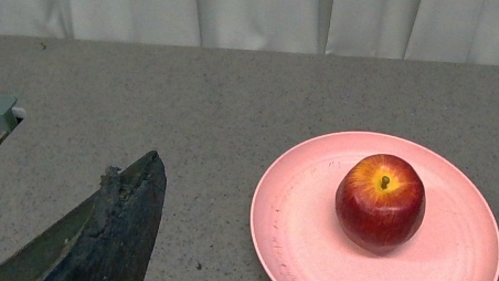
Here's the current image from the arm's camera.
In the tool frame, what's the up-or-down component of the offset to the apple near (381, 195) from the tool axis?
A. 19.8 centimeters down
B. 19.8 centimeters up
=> A.
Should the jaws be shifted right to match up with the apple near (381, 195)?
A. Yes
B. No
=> A.
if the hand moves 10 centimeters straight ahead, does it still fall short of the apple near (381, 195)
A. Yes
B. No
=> A.
